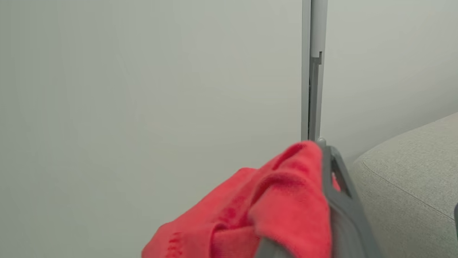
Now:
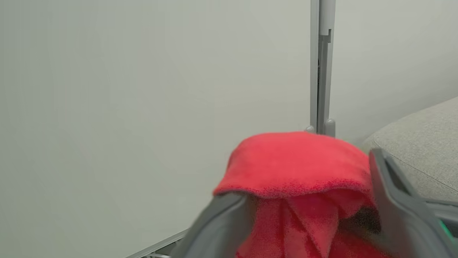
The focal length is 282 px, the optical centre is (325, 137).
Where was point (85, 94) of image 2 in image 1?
[75, 116]
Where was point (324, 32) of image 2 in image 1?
[315, 54]
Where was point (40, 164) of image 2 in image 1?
[27, 186]
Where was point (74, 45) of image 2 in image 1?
[66, 68]
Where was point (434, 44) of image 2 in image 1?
[423, 64]
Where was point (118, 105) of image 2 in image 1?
[108, 126]
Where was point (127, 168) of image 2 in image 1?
[115, 189]
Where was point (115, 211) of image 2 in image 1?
[102, 232]
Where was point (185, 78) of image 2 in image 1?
[177, 99]
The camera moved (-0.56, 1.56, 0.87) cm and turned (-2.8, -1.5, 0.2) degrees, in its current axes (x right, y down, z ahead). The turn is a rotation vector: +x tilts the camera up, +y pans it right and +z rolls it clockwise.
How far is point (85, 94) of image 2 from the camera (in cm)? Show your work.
Same point in image 1: (75, 116)
Lens distortion: too large to triangulate
Depth ≈ 45.2 cm
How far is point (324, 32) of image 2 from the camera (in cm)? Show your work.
Same point in image 1: (315, 54)
Lens distortion: small
Without the rotation = (315, 54) rotated by (2.8, 1.5, -0.2) degrees = (322, 39)
Parallax in y = 39 − 32 = 7 px, too small to triangulate
Depth ≈ 72.0 cm
